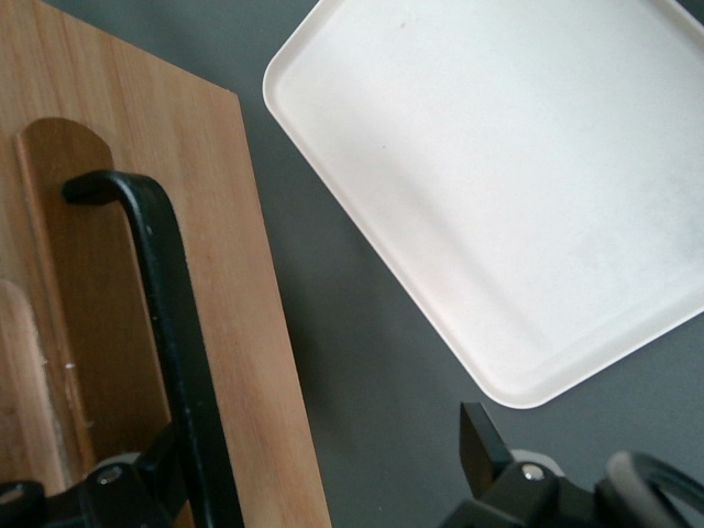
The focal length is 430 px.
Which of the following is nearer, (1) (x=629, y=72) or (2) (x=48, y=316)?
(2) (x=48, y=316)

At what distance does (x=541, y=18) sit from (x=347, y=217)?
0.220 m

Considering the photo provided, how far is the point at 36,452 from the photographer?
0.392 ft

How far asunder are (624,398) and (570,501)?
278mm

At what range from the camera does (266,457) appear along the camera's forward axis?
0.622 feet

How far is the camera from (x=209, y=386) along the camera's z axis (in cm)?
12.2

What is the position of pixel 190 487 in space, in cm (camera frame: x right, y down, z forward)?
(-4.5, 6.0, 11.3)

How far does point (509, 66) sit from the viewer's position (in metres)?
0.328

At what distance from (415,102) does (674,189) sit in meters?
0.203

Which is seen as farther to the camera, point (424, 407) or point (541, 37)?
point (424, 407)

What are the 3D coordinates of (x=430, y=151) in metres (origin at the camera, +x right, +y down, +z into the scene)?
(0.062, -0.095, 0.357)

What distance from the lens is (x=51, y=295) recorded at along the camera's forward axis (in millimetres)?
127

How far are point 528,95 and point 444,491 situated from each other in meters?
0.345

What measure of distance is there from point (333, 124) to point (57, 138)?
0.276 meters

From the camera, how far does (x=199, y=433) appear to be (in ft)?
0.376

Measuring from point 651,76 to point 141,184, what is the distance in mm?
336

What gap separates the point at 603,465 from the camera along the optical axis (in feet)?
1.076

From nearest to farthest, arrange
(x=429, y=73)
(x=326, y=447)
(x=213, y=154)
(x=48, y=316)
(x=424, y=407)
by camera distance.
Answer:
(x=48, y=316) < (x=213, y=154) < (x=429, y=73) < (x=424, y=407) < (x=326, y=447)

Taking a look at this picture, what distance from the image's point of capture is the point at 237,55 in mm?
426

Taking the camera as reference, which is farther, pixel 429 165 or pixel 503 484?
pixel 429 165

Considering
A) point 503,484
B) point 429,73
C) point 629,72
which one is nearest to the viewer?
point 503,484

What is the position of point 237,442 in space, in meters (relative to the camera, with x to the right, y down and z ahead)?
(-0.050, 0.075, 0.177)

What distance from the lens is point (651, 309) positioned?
305 mm
